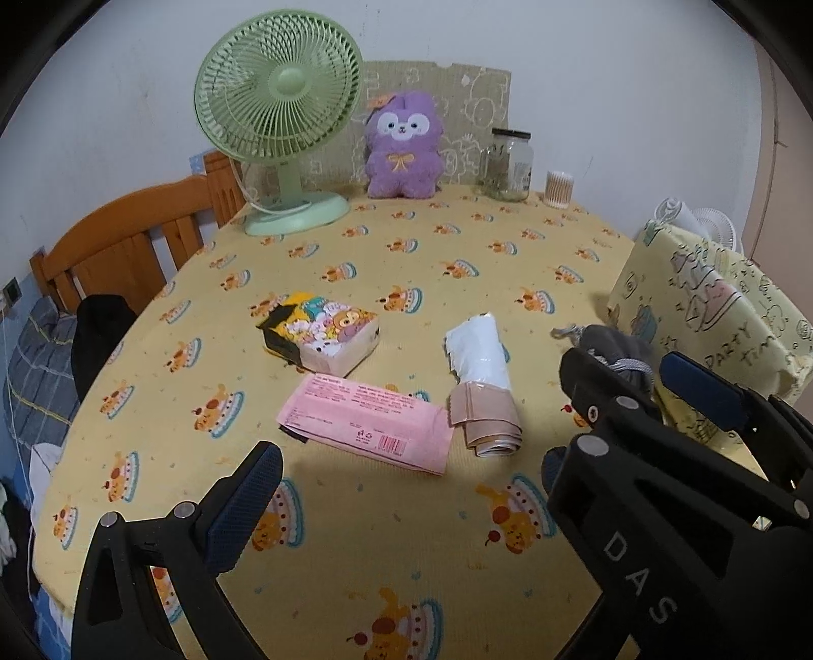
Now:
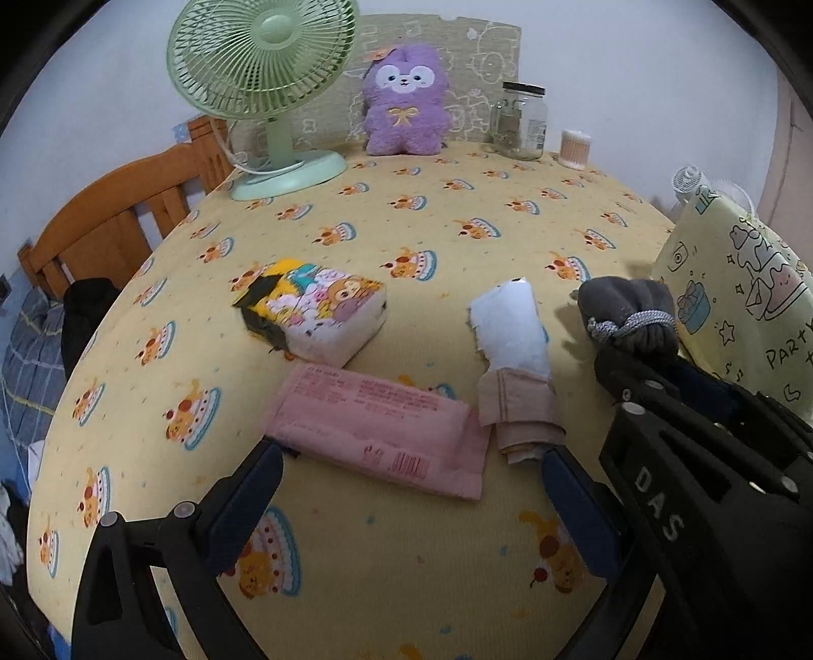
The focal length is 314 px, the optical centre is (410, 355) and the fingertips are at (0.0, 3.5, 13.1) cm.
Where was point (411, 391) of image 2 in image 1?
[395, 394]
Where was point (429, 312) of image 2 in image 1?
[413, 337]
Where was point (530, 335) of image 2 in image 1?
[493, 357]
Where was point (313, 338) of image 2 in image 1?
[322, 353]
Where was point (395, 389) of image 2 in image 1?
[382, 392]
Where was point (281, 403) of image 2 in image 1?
[294, 402]
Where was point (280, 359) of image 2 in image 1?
[293, 371]
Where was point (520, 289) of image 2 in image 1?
[487, 321]
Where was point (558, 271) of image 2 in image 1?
[525, 304]
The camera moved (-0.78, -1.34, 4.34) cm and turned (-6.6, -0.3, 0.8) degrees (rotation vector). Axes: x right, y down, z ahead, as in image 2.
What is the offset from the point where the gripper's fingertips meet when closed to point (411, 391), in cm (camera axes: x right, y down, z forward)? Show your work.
Match in image 1: (395, 394)
Lens distortion: small
With the camera's turn undone = (395, 394) rotated by (6.6, 0.3, -0.8) degrees = (397, 358)
Parallax in y = 358 - 391 = -33 px
Pixels from centre = 358 - 355 = 3 px
Depth = (focal length · move down - pixels from centre · move ahead) / parallax = (314 · (-1.34) - 3 · 4.34) / (-33) = (-420.76 - 13.02) / (-33) = -433.78 / (-33) = 13.1 cm
Right of the camera = (x - centre x) · depth / focal length = (411 - 410) · 13.1 / 314 = 0.0 cm
Down from the camera = (y - centre y) · depth / focal length = (391 - 355) · 13.1 / 314 = 1.5 cm
From the fingertips = (right, down, depth) - fingertips = (0.0, 1.5, 13.1) - (0.0, 3.5, 13.1) = (0.0, -2.0, 0.0) cm
Between the fingers? no
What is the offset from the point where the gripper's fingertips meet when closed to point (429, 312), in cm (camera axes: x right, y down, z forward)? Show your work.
Match in image 1: (413, 337)
Lens distortion: small
With the camera's turn undone = (413, 337) rotated by (6.6, 0.3, -0.8) degrees = (414, 300)
Parallax in x = 414 - 429 = -15 px
Pixels from centre = 414 - 410 = 4 px
Depth = (focal length · move right - pixels from centre · move ahead) / parallax = (314 · (-0.78) - 4 · 4.34) / (-15) = (-244.92 - 17.36) / (-15) = -262.28 / (-15) = 17.5 cm
Right of the camera = (x - centre x) · depth / focal length = (429 - 410) · 17.5 / 314 = 1.1 cm
Down from the camera = (y - centre y) · depth / focal length = (312 - 355) · 17.5 / 314 = -2.4 cm
From the fingertips = (right, down, depth) - fingertips = (1.1, -2.4, 17.5) - (0.0, 3.5, 13.1) = (1.1, -5.9, 4.4) cm
Between the fingers? no
